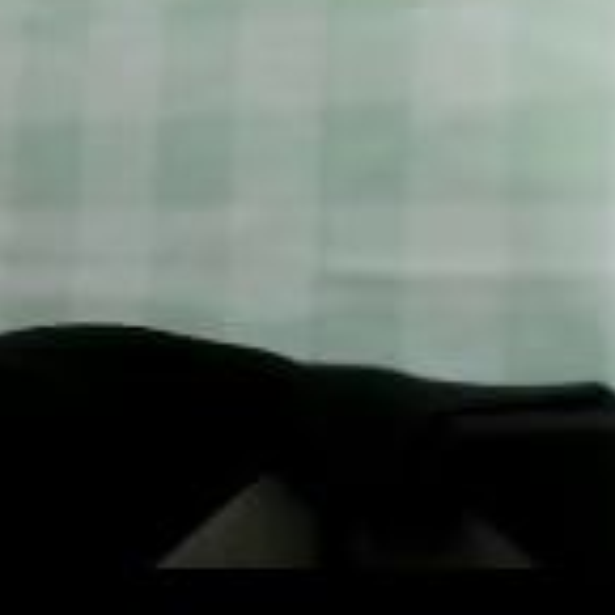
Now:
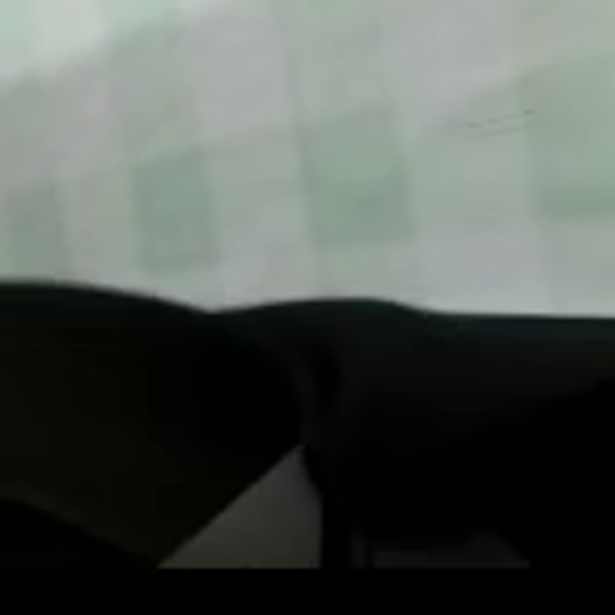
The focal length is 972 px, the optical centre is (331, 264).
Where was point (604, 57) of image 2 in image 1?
[560, 79]
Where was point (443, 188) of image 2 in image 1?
[428, 149]
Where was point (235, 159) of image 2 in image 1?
[259, 108]
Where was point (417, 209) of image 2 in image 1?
[405, 162]
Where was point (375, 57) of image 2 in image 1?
[395, 53]
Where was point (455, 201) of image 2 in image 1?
[436, 159]
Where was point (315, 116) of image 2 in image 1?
[337, 87]
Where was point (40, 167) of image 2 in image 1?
[64, 92]
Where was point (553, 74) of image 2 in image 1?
[523, 84]
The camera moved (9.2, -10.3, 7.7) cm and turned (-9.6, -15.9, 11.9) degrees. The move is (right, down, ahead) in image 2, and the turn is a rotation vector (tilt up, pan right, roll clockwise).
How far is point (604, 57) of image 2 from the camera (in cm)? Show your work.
Match in image 1: (560, 79)
Lens distortion: small
Corrected for the turn = (560, 79) rotated by (9.6, 15.9, -11.9) degrees = (823, -211)
Disparity in y = -211 - 57 = -268 px
Pixels from centre = -211 - 264 = -475 px
Depth = (focal length · move down - pixels from centre · move ahead) / disparity = (972 · (-10.3) - (-475) · 7.7) / (-268) = (-10011.6 - (-3657.5)) / (-268) = -6354.1 / (-268) = 23.7 cm
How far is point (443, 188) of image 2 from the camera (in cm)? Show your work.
Match in image 1: (428, 149)
Lens distortion: small
Corrected for the turn = (428, 149) rotated by (9.6, 15.9, -11.9) degrees = (676, -85)
Disparity in y = -85 - 188 = -273 px
Pixels from centre = -85 - 264 = -349 px
Depth = (focal length · move down - pixels from centre · move ahead) / disparity = (972 · (-10.3) - (-349) · 7.7) / (-273) = (-10011.6 - (-2687.3)) / (-273) = -7324.3 / (-273) = 26.8 cm
